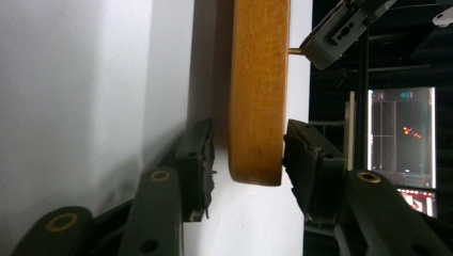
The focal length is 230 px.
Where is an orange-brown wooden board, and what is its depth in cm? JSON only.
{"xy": [262, 16], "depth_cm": 7.4}
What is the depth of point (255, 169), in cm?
7.9
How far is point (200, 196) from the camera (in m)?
0.07
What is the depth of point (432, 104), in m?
1.56
